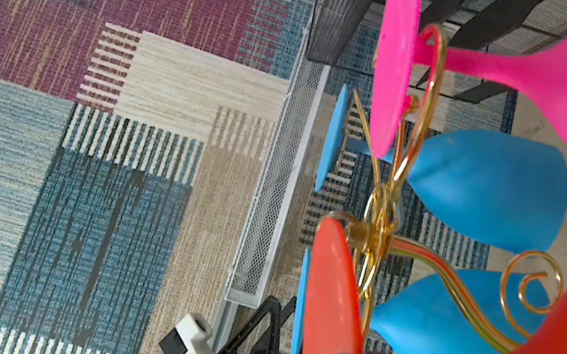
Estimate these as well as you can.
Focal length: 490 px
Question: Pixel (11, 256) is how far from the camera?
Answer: 32.9 inches

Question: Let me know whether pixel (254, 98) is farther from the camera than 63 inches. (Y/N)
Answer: N

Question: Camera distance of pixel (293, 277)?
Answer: 33.6 inches

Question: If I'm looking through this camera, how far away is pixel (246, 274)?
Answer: 31.9 inches

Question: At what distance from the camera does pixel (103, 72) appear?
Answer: 33.5 inches

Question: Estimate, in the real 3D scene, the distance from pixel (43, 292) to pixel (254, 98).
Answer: 16.7 inches

